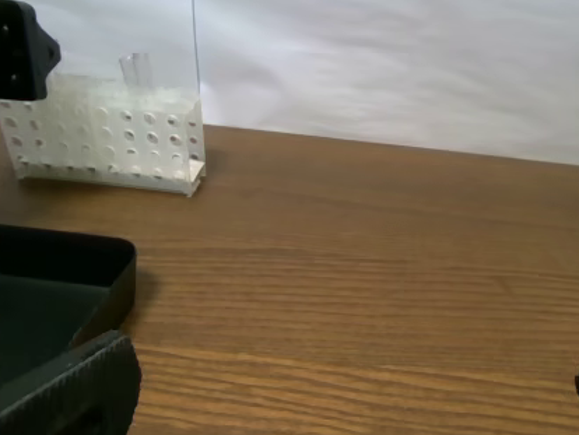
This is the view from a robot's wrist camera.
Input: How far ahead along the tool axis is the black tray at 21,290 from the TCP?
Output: About 190 millimeters.
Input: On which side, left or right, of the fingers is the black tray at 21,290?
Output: Left.
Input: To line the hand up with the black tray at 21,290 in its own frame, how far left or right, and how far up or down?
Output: 250 millimeters left and 129 millimeters down.
